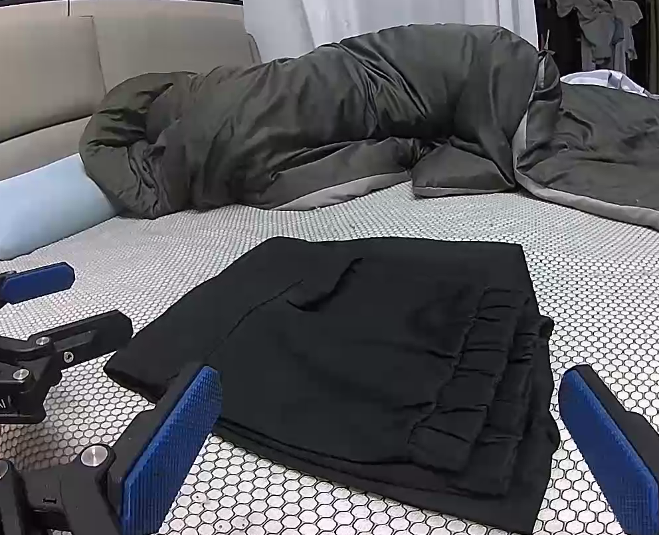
Input: Could you work out the distance between the light blue bolster pillow @ (x=33, y=206) and point (x=266, y=380)? I need it in m.
Output: 0.788
Input: Which is at a greater distance from the camera, point (x=92, y=294) or the light blue bolster pillow @ (x=33, y=206)?
Output: light blue bolster pillow @ (x=33, y=206)
Input: Quick one: point (x=285, y=103) nearer the lens than point (x=646, y=275)?
Output: No.
Input: Does point (x=266, y=380) sit beyond the 0.5 meters mark from the camera?
Output: No.
